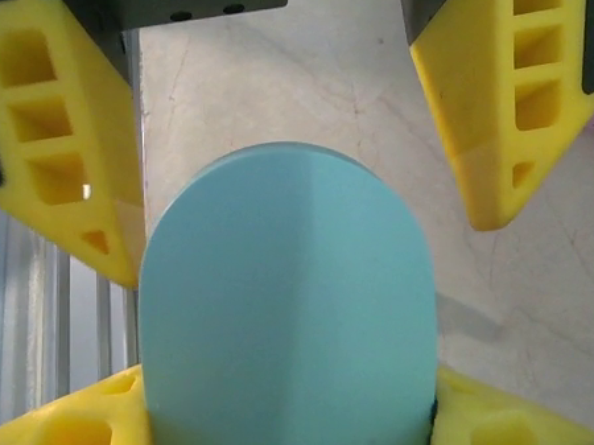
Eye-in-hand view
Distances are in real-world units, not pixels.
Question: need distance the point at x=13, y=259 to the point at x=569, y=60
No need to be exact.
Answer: Just about 36 centimeters.

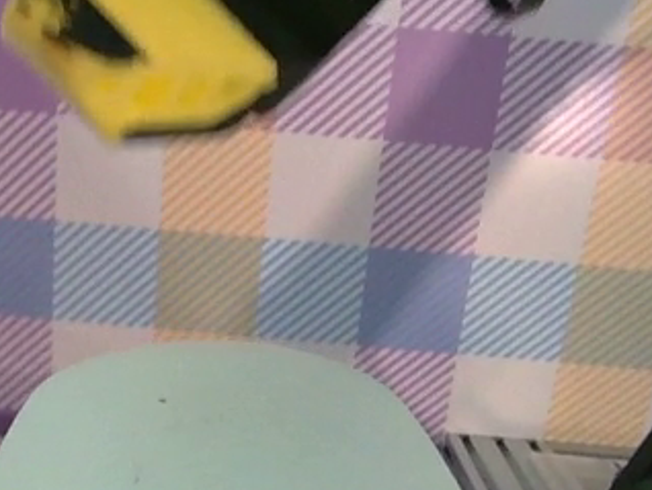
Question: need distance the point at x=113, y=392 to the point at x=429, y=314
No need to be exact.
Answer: Just about 64 centimeters.

